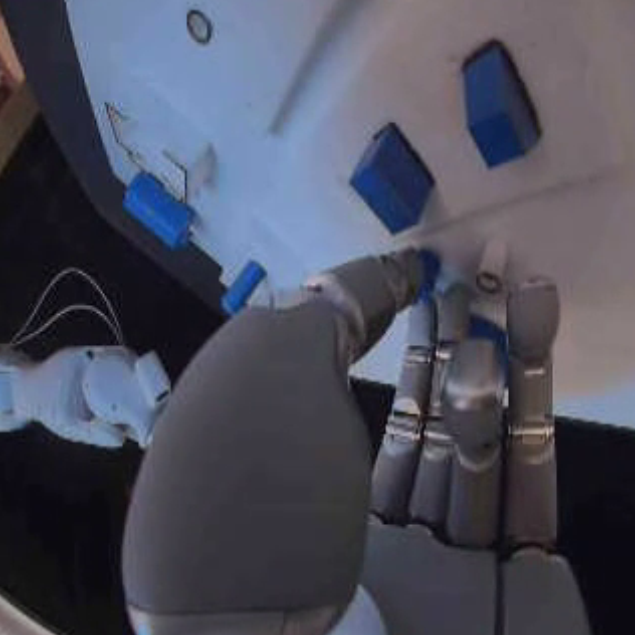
Q: Would you say the surface at column 412, row 95 lies more than 0.03 m from where the camera is? Return a boolean.
A: True
Q: Give me the direct distance from the surface at column 322, row 214 to the surface at column 483, row 246. [meters] Use a full sentence.
A: Between the surface at column 322, row 214 and the surface at column 483, row 246, the distance is 0.078 m.
Q: Looking at this photo, is the surface at column 412, row 141 or the surface at column 284, row 135 farther from where the picture was taken? Use a full sentence.
A: Of the surface at column 412, row 141 and the surface at column 284, row 135, the one with the larger depth is the surface at column 284, row 135.
